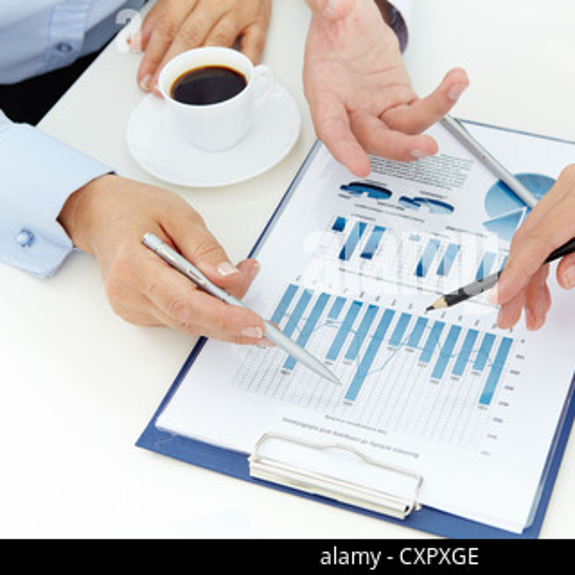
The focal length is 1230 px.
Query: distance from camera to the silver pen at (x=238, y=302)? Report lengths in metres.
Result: 0.741
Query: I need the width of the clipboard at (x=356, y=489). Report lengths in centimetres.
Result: 24.2
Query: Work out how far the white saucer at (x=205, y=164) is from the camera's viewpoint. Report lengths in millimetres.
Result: 860
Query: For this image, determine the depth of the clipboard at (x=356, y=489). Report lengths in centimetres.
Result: 69.0
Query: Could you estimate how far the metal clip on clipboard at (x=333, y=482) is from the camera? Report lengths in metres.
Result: 0.692
